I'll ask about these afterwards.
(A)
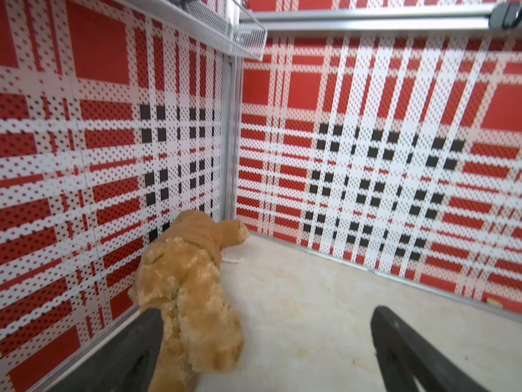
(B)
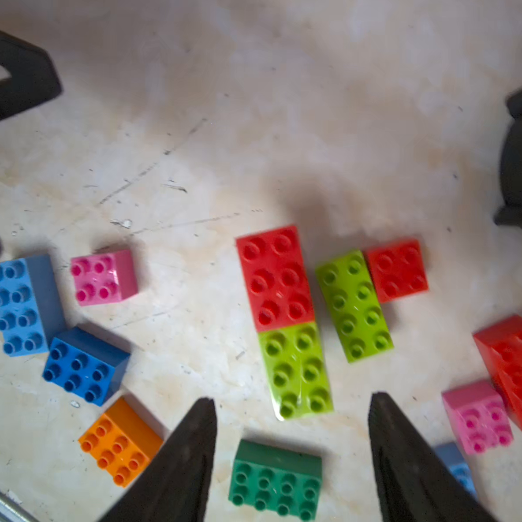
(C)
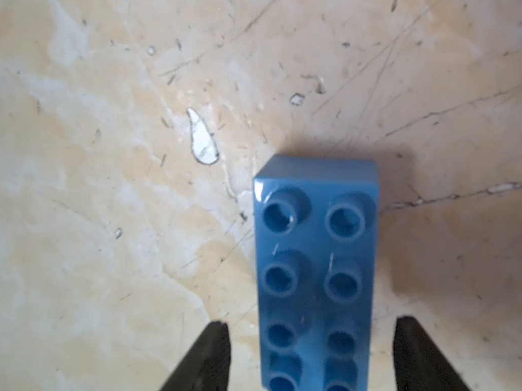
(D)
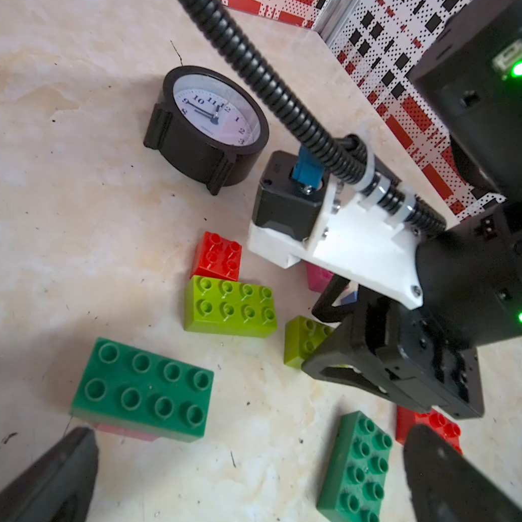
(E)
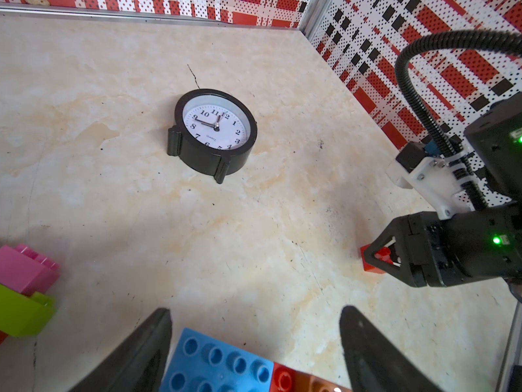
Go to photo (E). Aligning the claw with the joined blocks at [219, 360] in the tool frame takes 1in to the left and 2in down.
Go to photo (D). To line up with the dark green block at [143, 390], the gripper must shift left.
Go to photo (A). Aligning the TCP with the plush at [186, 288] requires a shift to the left.
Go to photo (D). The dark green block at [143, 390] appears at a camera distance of 7in.
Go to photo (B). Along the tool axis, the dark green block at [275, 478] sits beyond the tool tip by 2in.
